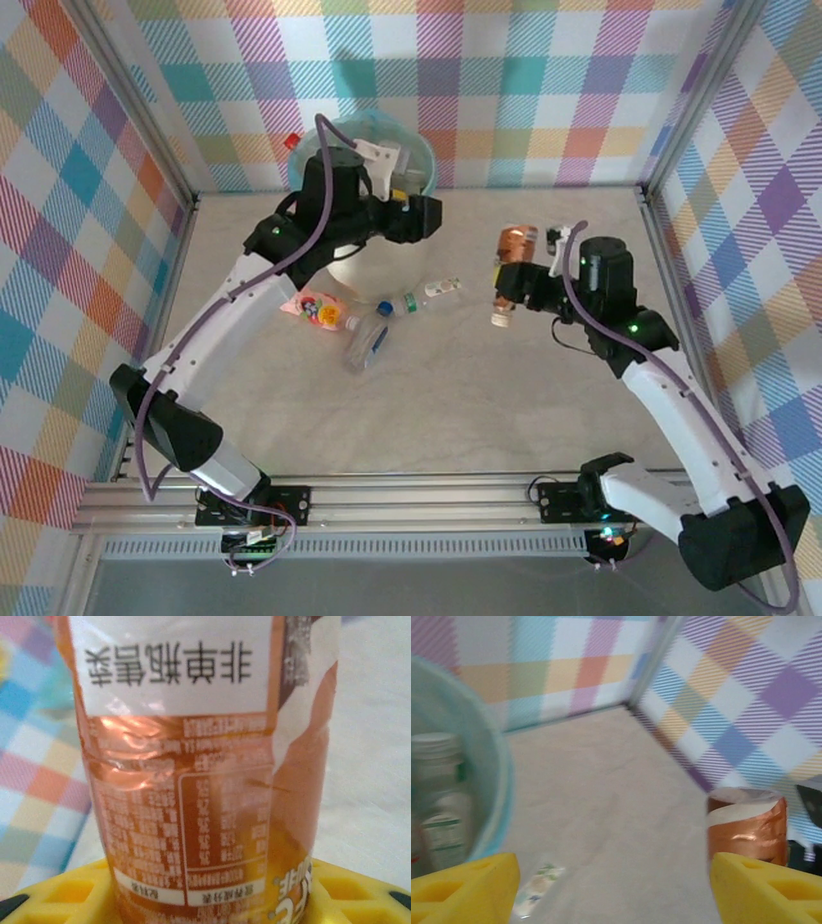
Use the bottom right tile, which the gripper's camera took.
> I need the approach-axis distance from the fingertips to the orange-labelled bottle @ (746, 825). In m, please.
Something like 0.081 m.
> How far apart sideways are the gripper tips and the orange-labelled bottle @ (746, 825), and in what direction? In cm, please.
Should be 9.8 cm to the right.
